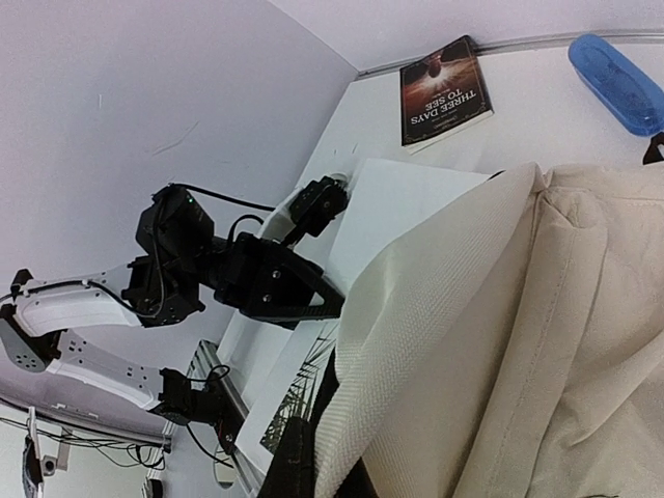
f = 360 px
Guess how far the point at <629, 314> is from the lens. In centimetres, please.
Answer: About 17.9 cm.
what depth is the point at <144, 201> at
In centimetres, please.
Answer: About 63.9 cm.
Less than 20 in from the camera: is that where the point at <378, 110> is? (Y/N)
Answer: N.
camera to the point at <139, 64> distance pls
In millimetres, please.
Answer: About 564 mm.
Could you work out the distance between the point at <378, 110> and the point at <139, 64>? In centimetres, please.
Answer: About 47.5 cm.
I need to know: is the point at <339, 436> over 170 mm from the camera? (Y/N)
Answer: N.
